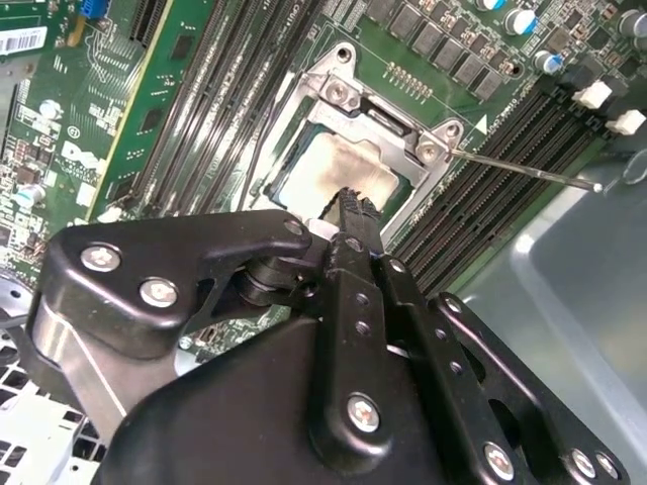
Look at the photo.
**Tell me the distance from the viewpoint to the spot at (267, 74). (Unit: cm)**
about 15.8 cm

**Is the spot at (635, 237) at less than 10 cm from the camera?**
no

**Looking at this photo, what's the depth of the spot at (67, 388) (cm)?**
about 7.3 cm

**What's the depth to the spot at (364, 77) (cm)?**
about 16.0 cm

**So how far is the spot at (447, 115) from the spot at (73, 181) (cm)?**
about 17.1 cm

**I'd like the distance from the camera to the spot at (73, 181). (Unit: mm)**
about 184 mm

